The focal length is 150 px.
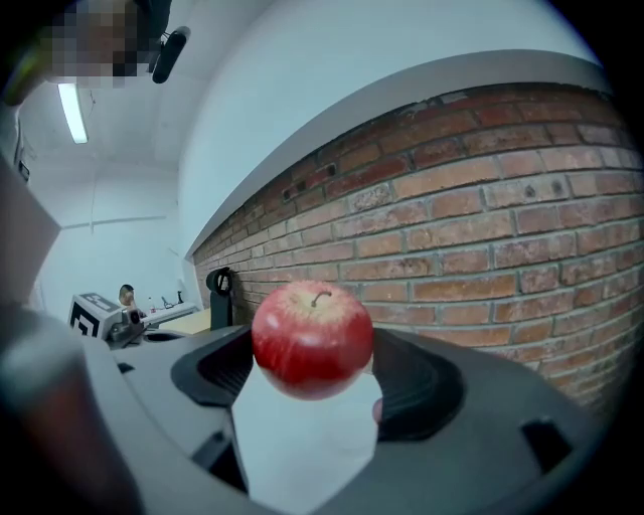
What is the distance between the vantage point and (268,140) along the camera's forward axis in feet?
1.12

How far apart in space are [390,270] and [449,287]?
5.37 inches

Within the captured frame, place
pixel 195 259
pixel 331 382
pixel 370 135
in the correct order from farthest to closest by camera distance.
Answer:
pixel 195 259 → pixel 370 135 → pixel 331 382

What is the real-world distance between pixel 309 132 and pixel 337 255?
32.5 cm

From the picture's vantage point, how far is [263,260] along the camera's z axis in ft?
2.21

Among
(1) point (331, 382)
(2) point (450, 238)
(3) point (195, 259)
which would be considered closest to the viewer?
(1) point (331, 382)

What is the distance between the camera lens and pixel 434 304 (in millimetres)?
283

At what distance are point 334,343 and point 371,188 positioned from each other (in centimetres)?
37.1

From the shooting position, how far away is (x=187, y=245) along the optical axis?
4.603ft

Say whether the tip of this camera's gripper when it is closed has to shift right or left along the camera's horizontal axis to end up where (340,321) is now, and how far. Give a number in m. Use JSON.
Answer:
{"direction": "right", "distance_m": 0.019}

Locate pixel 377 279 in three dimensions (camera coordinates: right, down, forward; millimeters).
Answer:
(156, 53, 364)

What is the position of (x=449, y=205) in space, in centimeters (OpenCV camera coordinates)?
(27.3, -10.7, 24.3)

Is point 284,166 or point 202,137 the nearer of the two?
point 284,166

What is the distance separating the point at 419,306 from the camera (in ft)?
1.00

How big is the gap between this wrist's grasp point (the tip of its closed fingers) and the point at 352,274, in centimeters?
31.8

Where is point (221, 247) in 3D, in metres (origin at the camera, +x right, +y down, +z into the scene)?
(-0.690, -0.074, 1.016)

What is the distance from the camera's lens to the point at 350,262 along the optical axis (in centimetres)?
40.8

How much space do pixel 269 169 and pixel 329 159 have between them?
18.6 centimetres

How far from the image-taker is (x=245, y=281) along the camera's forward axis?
0.83 meters

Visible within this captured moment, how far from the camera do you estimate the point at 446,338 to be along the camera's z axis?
0.27 metres

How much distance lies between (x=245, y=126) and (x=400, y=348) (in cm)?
68.6

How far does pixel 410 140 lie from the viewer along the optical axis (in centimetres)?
26.1

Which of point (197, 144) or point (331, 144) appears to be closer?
point (331, 144)

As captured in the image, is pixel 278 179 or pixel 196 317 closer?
pixel 278 179

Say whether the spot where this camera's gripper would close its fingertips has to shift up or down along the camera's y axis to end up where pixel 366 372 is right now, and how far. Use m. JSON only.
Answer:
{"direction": "down", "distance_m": 0.315}

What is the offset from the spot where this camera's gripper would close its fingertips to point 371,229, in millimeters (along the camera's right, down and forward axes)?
(145, -122, 251)

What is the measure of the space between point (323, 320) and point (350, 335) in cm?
1.5
